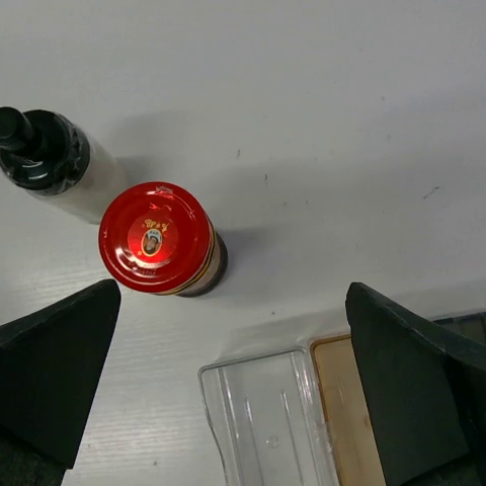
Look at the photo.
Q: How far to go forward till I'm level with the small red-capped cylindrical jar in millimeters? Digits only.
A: 60
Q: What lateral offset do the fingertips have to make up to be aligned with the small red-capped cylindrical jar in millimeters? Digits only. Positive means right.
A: -43
